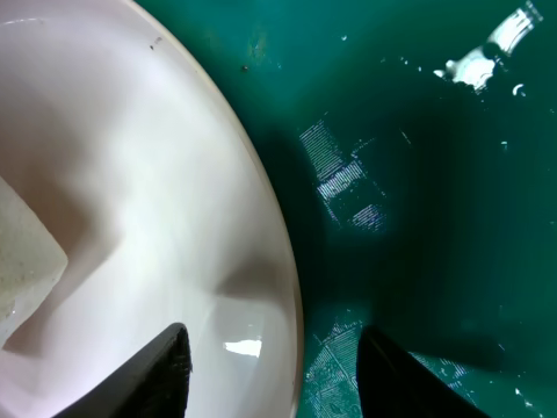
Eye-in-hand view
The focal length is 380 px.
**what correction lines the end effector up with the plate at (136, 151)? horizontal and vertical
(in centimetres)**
left: 4.2 centimetres; up: 3.9 centimetres

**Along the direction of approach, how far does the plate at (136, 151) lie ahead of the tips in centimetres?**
4.0 centimetres

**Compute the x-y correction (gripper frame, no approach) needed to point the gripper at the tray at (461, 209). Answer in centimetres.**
right: 4.5 centimetres; up: 3.3 centimetres

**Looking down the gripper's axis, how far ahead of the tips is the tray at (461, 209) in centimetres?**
1.0 centimetres

